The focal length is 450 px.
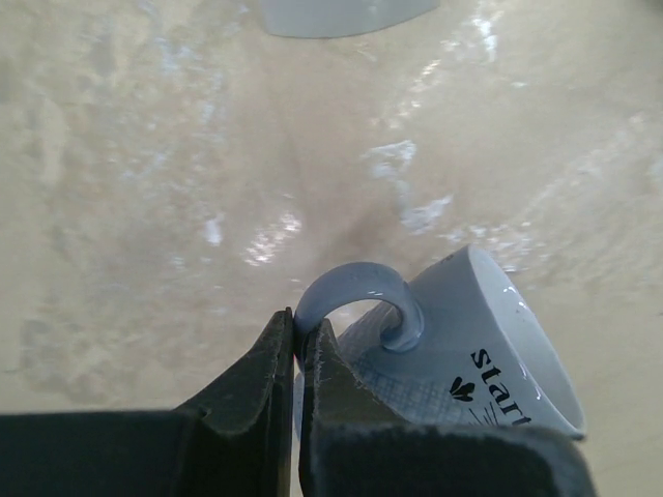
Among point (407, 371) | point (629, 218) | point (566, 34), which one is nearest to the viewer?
point (407, 371)

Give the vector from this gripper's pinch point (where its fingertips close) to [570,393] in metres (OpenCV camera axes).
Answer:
(0.091, 0.024, 0.003)

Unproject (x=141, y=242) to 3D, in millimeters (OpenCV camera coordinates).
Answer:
(-118, -3, 273)

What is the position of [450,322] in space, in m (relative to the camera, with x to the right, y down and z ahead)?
(0.034, 0.021, 0.128)

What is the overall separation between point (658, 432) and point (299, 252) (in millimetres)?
275

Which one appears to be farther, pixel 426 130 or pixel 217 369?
pixel 217 369

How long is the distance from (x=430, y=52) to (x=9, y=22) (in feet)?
0.749

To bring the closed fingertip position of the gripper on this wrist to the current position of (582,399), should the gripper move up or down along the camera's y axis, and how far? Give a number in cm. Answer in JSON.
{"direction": "down", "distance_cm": 7.6}

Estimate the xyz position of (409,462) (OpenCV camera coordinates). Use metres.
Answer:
(0.006, 0.015, 0.032)

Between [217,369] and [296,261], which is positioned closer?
[296,261]

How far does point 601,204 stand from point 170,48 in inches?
10.20

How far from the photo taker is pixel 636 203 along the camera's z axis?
258 millimetres

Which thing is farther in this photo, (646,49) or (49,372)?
(49,372)

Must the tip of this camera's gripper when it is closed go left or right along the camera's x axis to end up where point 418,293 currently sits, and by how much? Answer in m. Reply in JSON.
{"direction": "right", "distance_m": 0.037}

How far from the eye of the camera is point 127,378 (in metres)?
0.300

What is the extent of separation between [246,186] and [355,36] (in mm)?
102

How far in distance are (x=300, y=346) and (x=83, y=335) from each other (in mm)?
231

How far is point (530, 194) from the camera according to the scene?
25.8 cm

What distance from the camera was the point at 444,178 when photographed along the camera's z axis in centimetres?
25.7

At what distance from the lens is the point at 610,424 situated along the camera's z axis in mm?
302

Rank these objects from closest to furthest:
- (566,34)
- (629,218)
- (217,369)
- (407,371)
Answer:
(407,371)
(566,34)
(629,218)
(217,369)

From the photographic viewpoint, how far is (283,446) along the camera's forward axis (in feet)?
0.265

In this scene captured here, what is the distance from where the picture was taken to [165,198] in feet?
0.867

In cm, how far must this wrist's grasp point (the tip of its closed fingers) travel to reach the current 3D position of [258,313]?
14.2

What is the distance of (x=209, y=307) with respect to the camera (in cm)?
28.4

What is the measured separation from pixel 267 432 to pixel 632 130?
26.7cm

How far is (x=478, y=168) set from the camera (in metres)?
0.255
